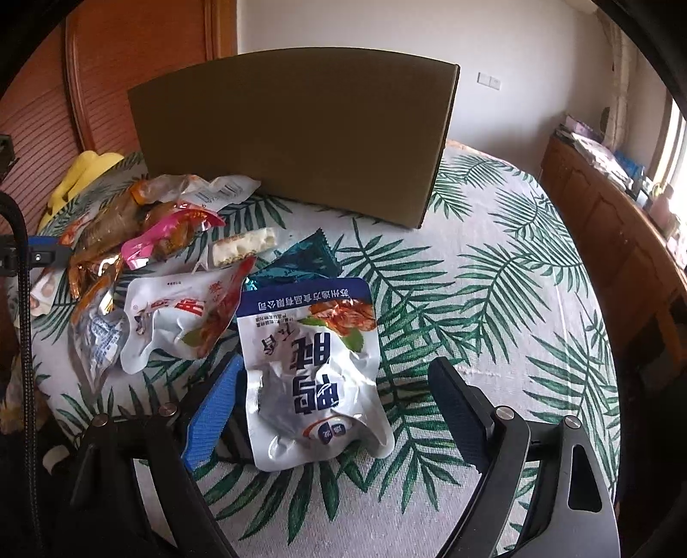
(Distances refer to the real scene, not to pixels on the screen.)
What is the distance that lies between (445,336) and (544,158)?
2.222 metres

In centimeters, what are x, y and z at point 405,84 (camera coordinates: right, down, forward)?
(3.8, -11.0, 11.2)

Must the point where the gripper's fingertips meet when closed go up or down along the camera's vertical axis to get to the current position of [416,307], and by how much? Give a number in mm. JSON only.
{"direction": "up", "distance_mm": 23}

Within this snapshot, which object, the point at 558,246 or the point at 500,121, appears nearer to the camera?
the point at 558,246

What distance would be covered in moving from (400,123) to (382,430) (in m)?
0.159

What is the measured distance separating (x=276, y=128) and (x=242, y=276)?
4.28 inches

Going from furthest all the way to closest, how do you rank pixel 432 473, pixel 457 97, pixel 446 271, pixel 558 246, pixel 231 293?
pixel 457 97, pixel 558 246, pixel 446 271, pixel 231 293, pixel 432 473

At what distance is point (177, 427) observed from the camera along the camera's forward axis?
2.40 inches

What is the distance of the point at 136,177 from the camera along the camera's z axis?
0.257m

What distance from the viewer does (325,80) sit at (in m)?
0.122

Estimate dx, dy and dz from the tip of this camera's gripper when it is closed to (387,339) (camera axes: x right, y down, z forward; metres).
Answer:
(0.025, -0.008, 0.002)

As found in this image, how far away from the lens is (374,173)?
0.164 m

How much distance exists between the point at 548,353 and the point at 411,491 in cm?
11.9

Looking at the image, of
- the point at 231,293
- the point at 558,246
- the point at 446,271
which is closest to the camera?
the point at 231,293

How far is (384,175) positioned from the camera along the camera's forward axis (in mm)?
163

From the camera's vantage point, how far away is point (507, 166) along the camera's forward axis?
0.299 metres

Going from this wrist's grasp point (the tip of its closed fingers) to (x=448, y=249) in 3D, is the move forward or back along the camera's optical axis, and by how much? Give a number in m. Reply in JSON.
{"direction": "forward", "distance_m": 0.050}

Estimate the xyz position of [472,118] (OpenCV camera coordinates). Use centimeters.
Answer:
(98.8, -121.4, 146.1)

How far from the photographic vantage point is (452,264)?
0.170 meters

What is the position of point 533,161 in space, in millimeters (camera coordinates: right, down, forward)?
(1549, -972, 1480)

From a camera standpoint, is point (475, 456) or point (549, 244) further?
point (549, 244)

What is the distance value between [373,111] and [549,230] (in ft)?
0.749

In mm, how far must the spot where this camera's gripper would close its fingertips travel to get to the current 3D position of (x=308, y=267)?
48

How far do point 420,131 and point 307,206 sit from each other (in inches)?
4.18

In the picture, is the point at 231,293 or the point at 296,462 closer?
the point at 296,462

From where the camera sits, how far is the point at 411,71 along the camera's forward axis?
10.4cm

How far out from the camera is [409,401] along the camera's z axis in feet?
0.362
